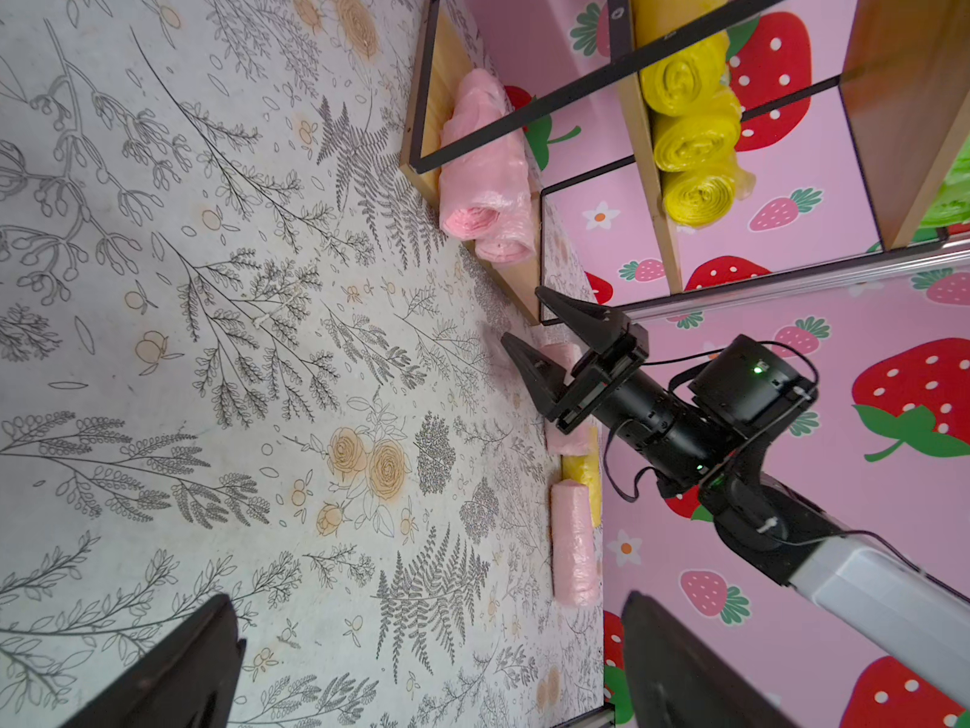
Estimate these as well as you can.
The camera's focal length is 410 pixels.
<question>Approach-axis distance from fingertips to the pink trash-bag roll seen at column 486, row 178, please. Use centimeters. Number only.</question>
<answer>29.6</answer>
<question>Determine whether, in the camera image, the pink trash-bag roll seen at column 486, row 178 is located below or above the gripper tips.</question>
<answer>above</answer>
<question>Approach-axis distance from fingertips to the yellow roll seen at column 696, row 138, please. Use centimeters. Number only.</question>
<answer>26.5</answer>
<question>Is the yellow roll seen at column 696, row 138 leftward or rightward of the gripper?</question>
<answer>right</answer>
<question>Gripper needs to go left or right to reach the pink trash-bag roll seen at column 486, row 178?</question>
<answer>right</answer>
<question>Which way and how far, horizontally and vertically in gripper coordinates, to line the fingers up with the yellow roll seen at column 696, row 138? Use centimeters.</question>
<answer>right by 18.3 / up by 10.0</answer>
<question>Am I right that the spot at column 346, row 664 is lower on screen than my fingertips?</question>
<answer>yes</answer>
